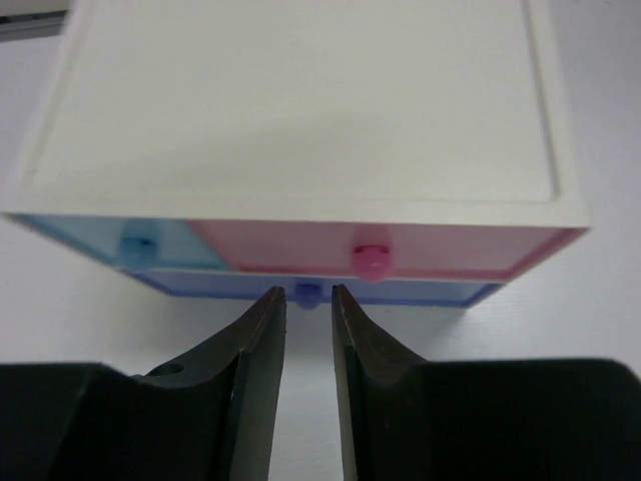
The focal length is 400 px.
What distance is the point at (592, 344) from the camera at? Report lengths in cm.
Looking through the camera, the point at (592, 344) is about 27.4 cm away.
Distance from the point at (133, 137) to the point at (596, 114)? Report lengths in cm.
The segment joining the point at (596, 114) and the point at (133, 137) has a length of 37.3 cm.
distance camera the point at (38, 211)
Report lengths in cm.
The distance between the camera and the point at (38, 211) comes out to 15.6 cm.
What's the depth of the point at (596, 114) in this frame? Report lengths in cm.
The point at (596, 114) appears at a camera distance of 34.4 cm.
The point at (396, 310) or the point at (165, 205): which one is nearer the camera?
Between the point at (165, 205) and the point at (396, 310), the nearer to the camera turns out to be the point at (165, 205).
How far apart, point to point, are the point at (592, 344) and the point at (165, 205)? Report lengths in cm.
The segment joining the point at (592, 344) and the point at (165, 205) has a length of 29.0 cm.
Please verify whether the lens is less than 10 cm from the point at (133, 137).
no
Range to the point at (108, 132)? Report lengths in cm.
From the lens, the point at (108, 132) is about 16.9 cm away.
